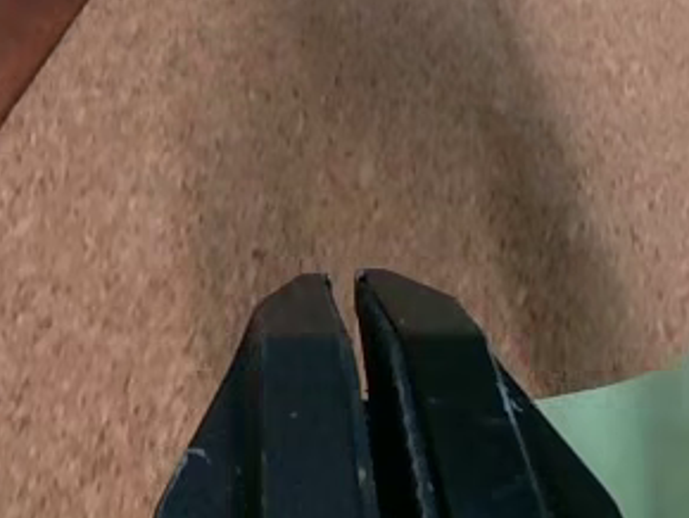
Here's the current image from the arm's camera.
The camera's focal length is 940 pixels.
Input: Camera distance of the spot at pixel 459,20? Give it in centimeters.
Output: Approximately 23.9 cm.
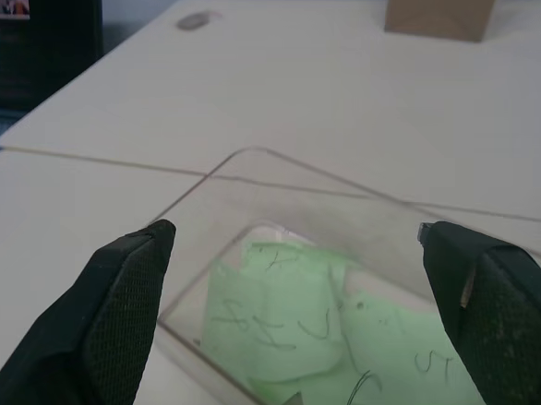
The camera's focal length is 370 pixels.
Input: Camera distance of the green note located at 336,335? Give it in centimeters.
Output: Approximately 15.9 cm.
